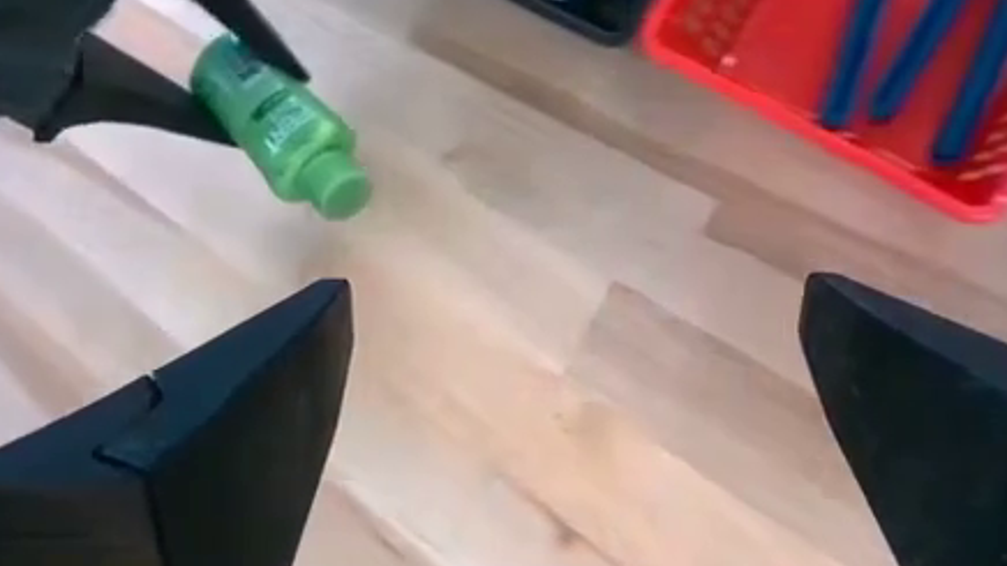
the green bottle at pixel (x=299, y=139) measured width (centimetres):
3.4
length of the green bottle at pixel (x=299, y=139) (centimetres):
9.2
